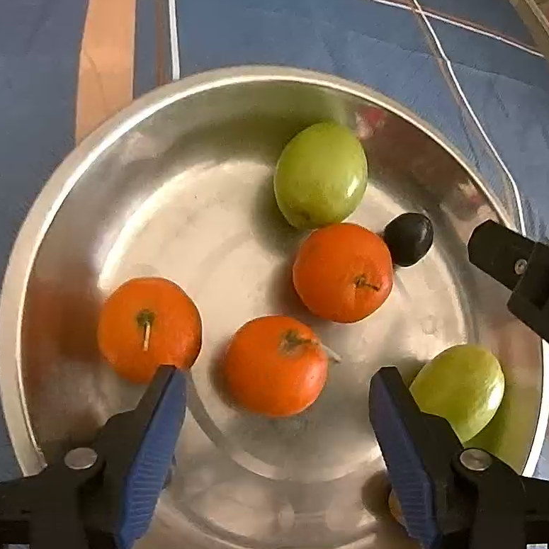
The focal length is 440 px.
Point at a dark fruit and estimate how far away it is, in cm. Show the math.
Pixel: (409, 236)
Opposite edges: (401, 215), (419, 259)
Span in pixels = √((419 - 401)² + (259 - 215)²) = 48 px
Real span ≈ 2.2 cm
Distance from the camera = focal length × real span / span in pixels = 440 × 2.2 / 48 = 20.2 cm
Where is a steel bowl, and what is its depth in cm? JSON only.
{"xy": [271, 540], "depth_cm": 14.6}
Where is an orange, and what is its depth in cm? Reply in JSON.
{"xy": [149, 325], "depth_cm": 13.3}
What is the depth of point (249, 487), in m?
0.15
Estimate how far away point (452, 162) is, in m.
0.20
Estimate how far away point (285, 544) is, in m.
0.15
